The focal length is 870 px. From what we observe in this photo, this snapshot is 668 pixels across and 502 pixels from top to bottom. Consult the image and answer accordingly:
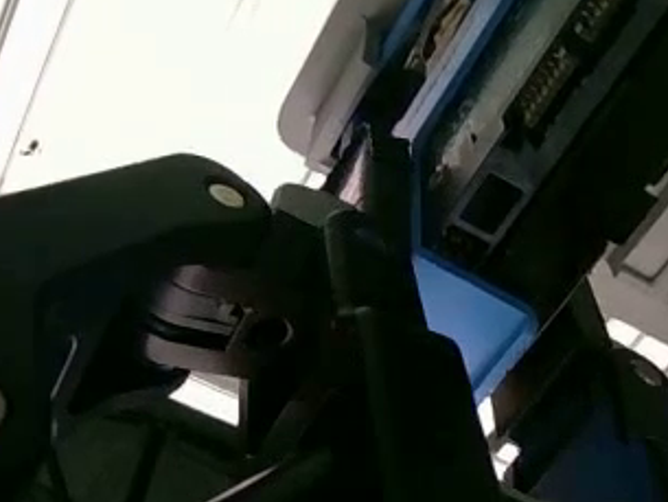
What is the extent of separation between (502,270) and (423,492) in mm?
55

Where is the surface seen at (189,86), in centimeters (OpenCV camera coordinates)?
(-4.5, -5.1, 27.8)

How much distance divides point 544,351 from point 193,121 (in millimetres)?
179

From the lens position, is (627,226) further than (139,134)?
No

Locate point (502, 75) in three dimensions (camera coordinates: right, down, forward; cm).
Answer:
(2.5, -2.6, 12.8)

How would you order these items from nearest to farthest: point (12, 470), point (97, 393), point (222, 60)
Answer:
point (12, 470) < point (97, 393) < point (222, 60)

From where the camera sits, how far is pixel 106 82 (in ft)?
0.916

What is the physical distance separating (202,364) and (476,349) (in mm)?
39

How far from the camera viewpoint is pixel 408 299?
0.344ft

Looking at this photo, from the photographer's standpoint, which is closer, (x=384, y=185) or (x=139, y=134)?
(x=384, y=185)

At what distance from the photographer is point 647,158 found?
0.369 feet

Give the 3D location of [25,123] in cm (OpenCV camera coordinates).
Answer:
(-9.9, -4.1, 28.8)

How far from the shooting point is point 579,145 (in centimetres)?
11.4

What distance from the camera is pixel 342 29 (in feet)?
0.857

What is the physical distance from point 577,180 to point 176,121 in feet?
0.622

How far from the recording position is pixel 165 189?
104 mm

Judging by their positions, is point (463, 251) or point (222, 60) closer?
point (463, 251)

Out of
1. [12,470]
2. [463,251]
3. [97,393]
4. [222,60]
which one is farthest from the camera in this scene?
[222,60]

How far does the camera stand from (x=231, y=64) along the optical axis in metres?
0.273

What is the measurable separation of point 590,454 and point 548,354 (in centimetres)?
2.4

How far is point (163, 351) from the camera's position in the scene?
0.348 ft

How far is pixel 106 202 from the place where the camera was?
0.097 metres

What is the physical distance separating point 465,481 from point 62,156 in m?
0.243
